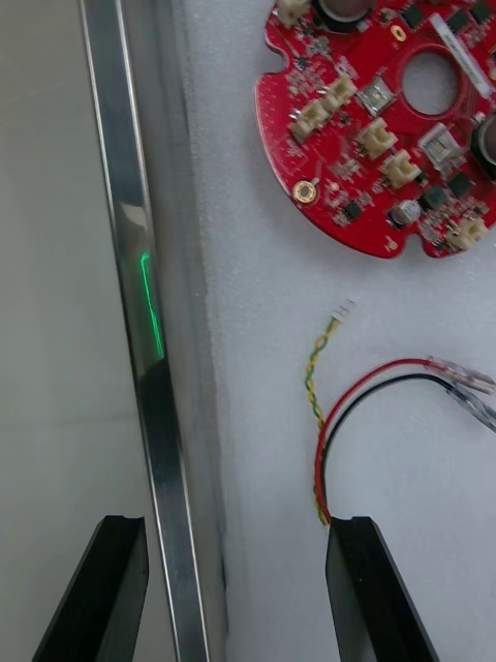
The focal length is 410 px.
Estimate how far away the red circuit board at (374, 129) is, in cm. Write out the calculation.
Physical size ~ 6.5 cm
Opposite edges: (259, 129), (474, 129)
Size in pixels = 474 - 259 = 215 px
Depth = focal length * physical size / size in pixels = 410 * 6.5 / 215 = 12.4 cm
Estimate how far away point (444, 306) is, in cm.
13.6
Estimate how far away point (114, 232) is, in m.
0.114
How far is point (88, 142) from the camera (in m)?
0.135
